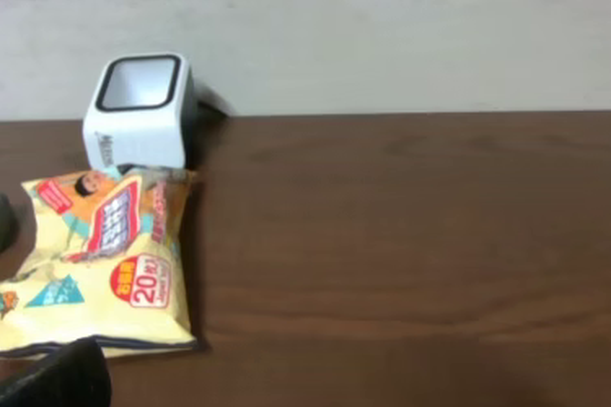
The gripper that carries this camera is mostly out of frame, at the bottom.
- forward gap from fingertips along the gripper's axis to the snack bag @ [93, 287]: 7.0in.
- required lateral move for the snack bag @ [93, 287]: Left.
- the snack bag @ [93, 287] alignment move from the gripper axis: Left by 6.2in, down by 4.0in.
